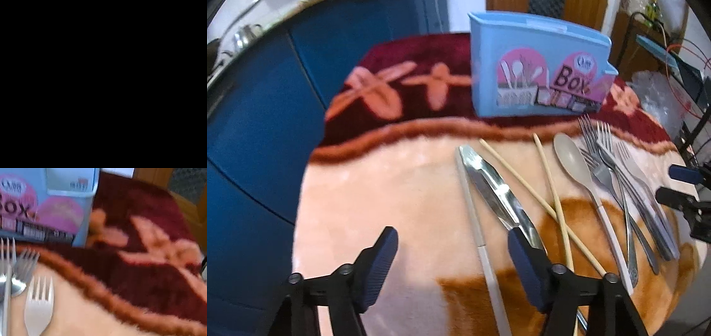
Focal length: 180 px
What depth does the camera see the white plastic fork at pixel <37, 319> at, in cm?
Its depth is about 13.8 centimetres.
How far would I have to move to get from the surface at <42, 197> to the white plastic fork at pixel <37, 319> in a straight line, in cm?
It comes to 12.2 centimetres.
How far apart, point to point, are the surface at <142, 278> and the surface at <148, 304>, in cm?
Roughly 3.1 centimetres in a straight line.
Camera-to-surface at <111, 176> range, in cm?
43.5 centimetres from the camera.
